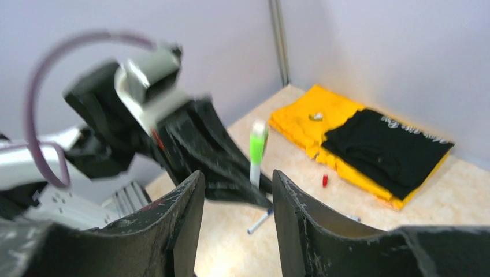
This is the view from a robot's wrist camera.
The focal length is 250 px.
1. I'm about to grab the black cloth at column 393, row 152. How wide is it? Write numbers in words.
Twenty-six centimetres.
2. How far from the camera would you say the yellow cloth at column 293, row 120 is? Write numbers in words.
Eighty-six centimetres.
